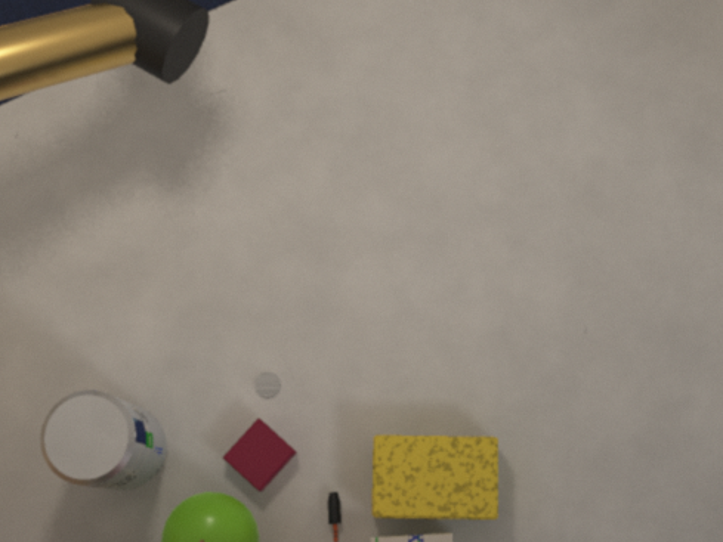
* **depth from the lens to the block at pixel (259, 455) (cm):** 96.2
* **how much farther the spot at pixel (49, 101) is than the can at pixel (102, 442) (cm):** 18.0
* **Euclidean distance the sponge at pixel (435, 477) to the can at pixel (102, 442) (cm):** 24.7
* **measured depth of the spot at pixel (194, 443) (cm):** 98.7
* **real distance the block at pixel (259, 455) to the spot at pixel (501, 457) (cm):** 18.8
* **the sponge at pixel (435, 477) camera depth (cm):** 93.9
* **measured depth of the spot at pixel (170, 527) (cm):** 91.9
